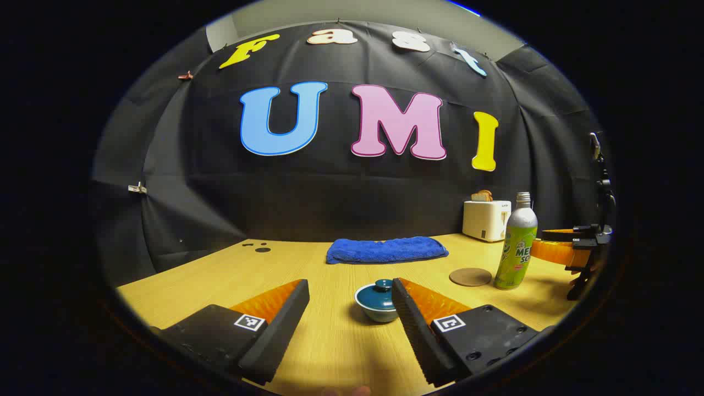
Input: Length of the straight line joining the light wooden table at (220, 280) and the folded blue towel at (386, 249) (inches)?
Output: 18.2 inches
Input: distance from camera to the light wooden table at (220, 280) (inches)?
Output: About 10.4 inches from the camera.
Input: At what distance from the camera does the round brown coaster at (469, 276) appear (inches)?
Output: Approximately 11.5 inches.
